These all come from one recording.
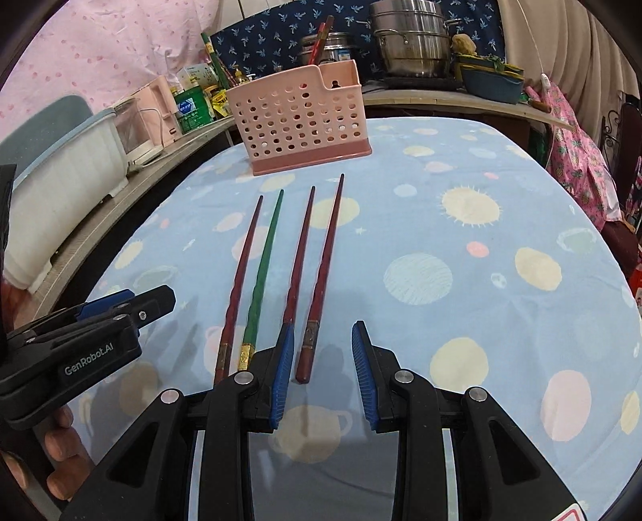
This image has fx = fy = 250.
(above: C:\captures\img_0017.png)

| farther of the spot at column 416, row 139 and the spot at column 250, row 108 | the spot at column 416, row 139 |
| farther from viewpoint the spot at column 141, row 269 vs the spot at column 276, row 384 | the spot at column 141, row 269 |
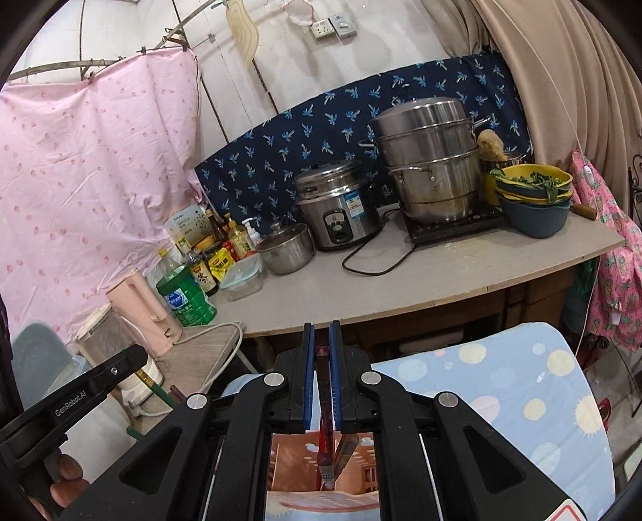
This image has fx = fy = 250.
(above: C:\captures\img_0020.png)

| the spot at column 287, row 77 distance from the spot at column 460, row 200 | 873 millimetres |
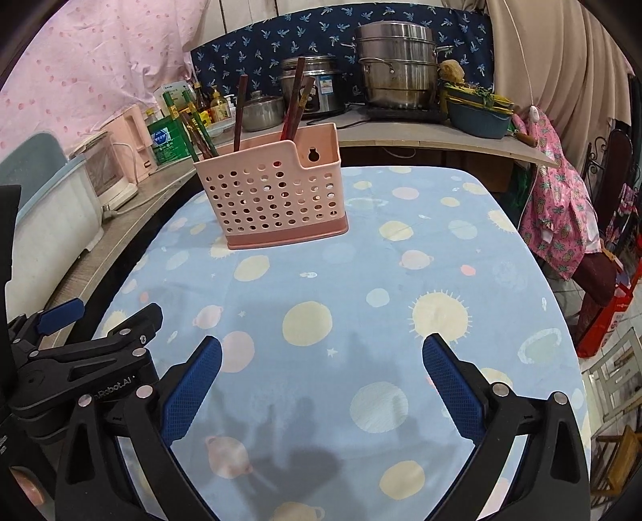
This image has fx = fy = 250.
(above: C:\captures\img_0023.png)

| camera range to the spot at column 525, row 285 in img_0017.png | 135 millimetres |
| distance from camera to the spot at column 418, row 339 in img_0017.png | 135 millimetres |
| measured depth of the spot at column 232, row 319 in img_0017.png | 172 millimetres |
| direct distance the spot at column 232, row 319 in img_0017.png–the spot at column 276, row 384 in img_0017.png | 107 millimetres |
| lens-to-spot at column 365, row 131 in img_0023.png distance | 624 millimetres |
